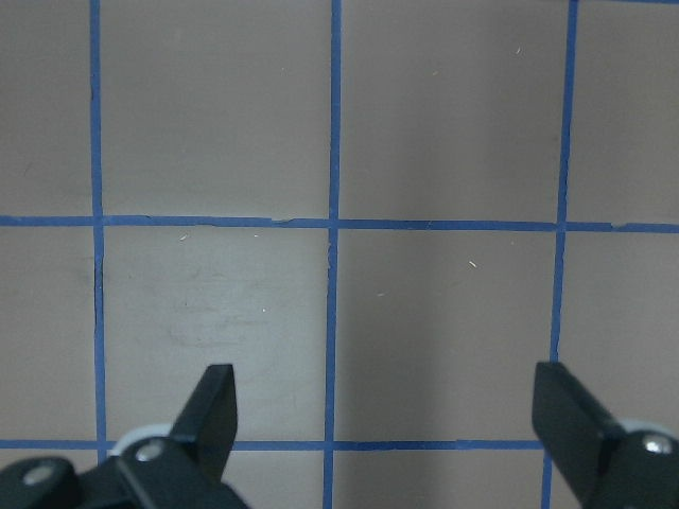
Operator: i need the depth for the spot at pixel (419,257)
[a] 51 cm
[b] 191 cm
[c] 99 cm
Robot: a
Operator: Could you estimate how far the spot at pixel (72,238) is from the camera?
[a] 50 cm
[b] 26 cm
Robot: a
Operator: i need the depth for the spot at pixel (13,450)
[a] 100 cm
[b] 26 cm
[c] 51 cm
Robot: c
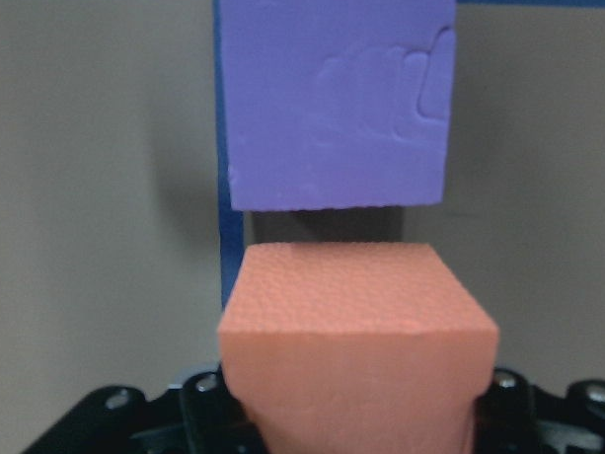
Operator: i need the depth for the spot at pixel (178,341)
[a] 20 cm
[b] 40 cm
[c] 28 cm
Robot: a
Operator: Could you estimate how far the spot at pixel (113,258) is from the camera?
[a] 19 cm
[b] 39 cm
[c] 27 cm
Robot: a
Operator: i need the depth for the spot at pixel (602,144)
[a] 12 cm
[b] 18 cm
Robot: b
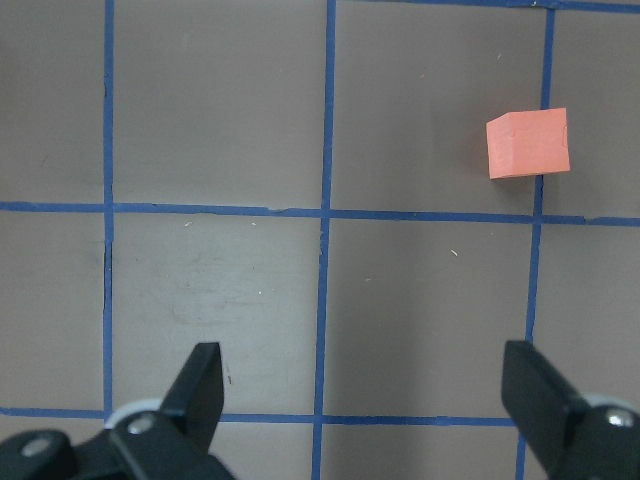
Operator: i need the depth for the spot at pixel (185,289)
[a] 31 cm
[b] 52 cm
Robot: b
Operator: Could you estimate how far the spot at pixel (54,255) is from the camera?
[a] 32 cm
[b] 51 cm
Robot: b
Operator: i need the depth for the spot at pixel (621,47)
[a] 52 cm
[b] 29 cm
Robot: a
